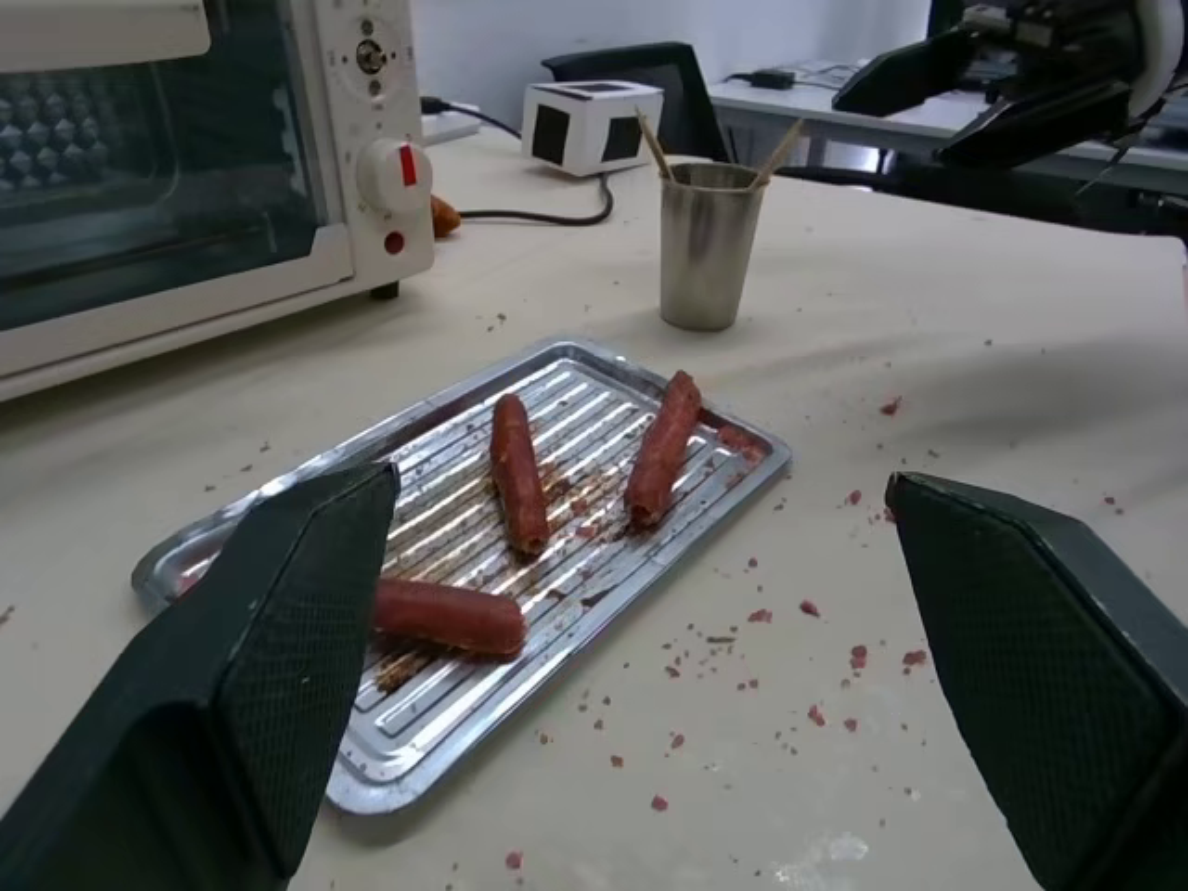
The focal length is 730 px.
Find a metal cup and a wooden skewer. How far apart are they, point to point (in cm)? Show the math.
Metal cup: at (708, 205), depth ≈ 40.7 cm
Wooden skewer: at (761, 180), depth ≈ 40.6 cm
Gap across the image ≈ 3.3 cm
Depth gap = 40.7 − 40.6 = 0.1 cm
Straight-line distance = √(gap across the image² + depth gap²) = √(3.3² + 0.1²) = 3.3 cm
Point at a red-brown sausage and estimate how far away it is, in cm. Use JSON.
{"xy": [661, 453], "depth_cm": 30.0}
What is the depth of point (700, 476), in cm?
31.1
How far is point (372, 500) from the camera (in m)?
0.091
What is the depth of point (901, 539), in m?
0.099
